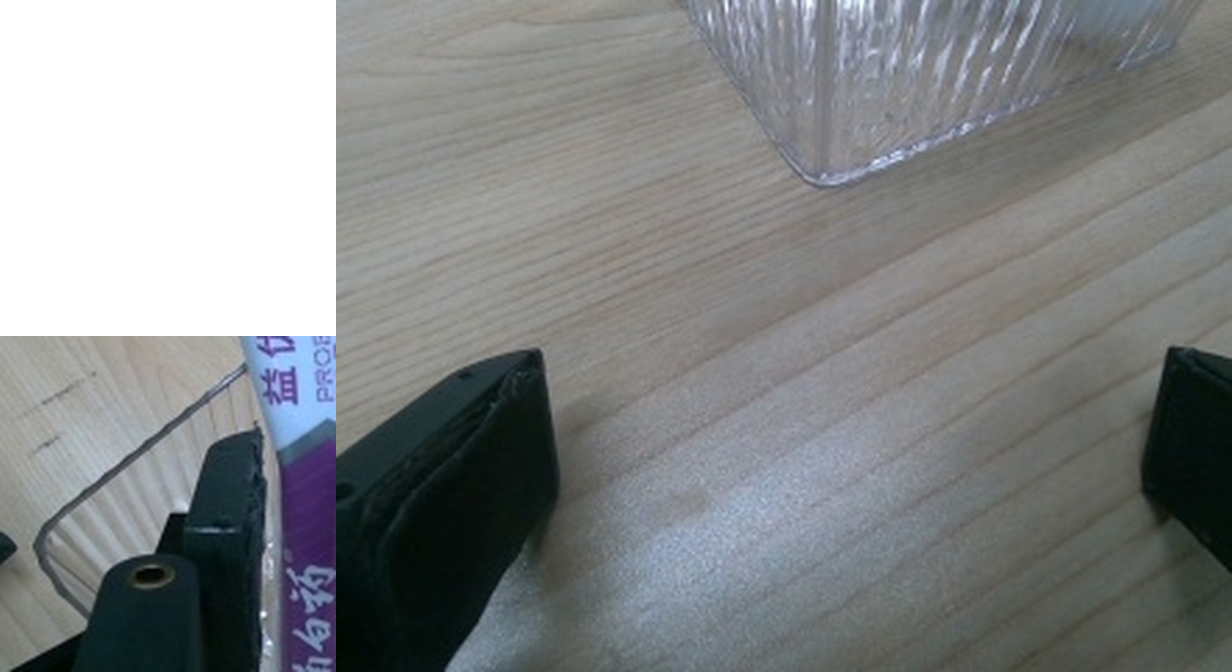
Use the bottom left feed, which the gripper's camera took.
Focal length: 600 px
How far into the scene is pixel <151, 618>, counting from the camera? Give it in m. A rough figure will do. ~0.07 m
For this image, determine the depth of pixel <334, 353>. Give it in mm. ~93 mm
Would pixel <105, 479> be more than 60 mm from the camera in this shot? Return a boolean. True
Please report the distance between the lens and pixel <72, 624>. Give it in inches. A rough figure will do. ~10 in
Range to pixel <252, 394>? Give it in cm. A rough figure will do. ~15 cm
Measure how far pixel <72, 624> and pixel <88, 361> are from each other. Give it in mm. ~125 mm
